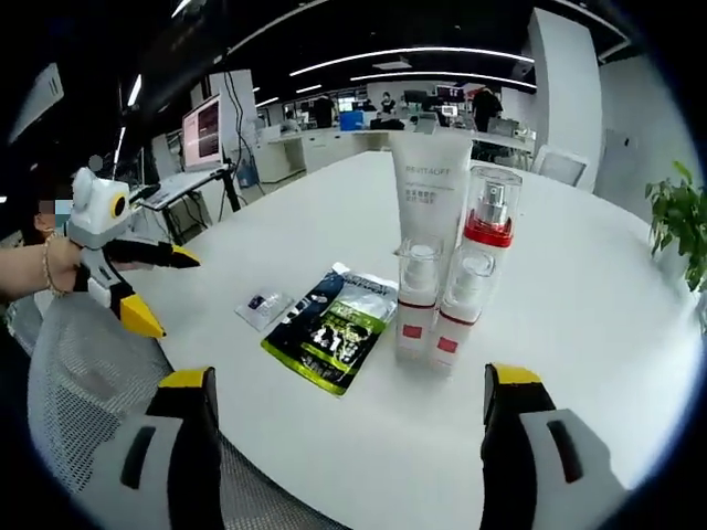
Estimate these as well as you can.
- farther from camera (pixel column 489, row 282 vs pixel column 333, row 337): pixel column 333, row 337
- pixel column 352, row 244 distance to camera: 39.4 centimeters
- pixel column 351, row 76 camera distance: 469.4 centimeters
